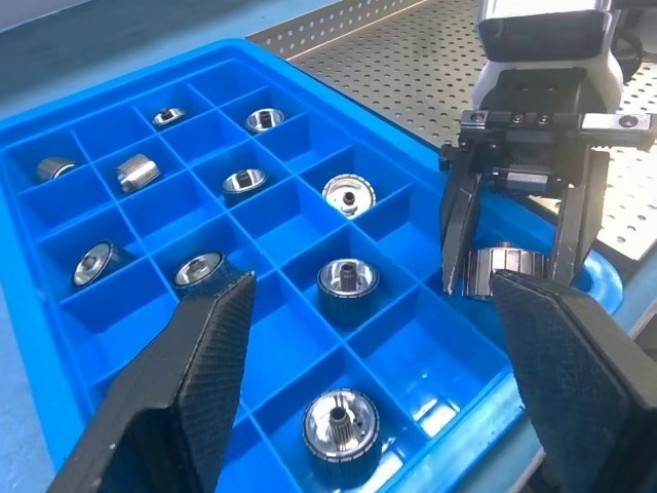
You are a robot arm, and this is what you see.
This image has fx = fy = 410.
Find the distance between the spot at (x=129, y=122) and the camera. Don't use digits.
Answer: Thirty-three centimetres
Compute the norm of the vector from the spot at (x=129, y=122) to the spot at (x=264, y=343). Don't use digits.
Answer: Twenty-three centimetres
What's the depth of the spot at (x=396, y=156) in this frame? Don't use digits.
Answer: Twenty-five centimetres
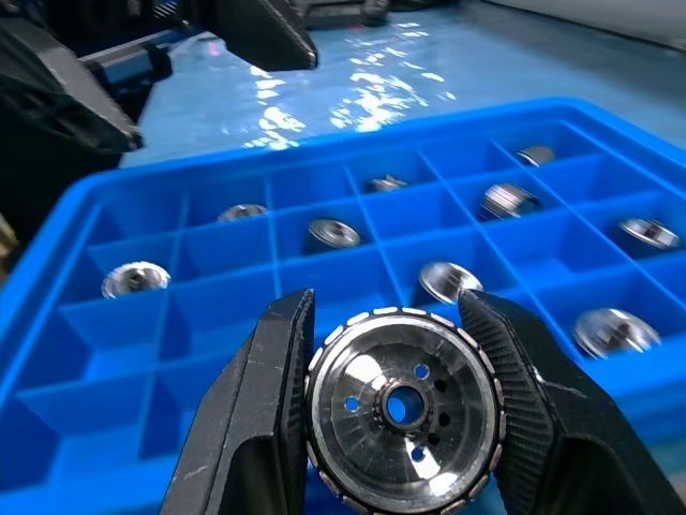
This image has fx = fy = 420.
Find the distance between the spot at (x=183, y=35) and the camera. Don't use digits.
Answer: Seventeen centimetres
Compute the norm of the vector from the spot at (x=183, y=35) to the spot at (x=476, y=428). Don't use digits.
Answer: Seventeen centimetres
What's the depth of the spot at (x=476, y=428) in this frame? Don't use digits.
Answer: Seven centimetres
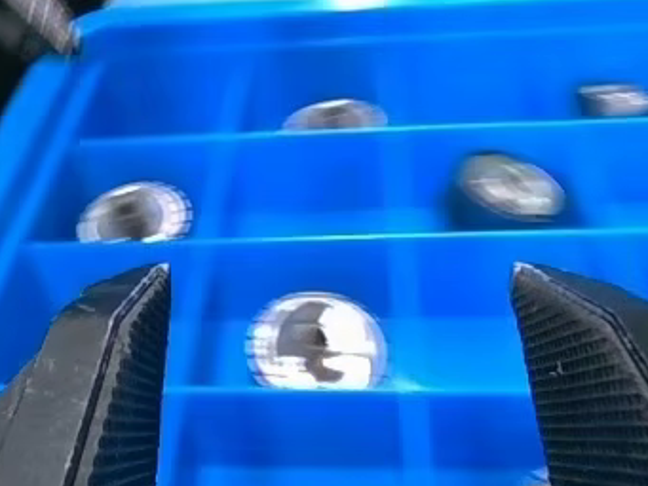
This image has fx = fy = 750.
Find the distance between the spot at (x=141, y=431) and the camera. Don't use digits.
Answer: Eight centimetres
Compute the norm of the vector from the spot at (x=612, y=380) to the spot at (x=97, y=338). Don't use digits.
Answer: Five centimetres
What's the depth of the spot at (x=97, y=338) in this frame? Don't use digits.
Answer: Eight centimetres
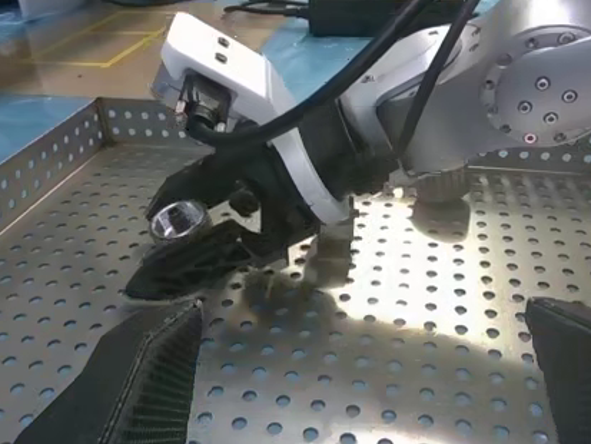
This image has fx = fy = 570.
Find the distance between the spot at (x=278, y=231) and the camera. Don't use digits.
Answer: Twenty-eight centimetres
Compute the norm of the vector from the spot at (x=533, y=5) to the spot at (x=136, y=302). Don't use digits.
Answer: Twenty-three centimetres
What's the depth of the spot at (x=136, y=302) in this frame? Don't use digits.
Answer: Twenty-nine centimetres
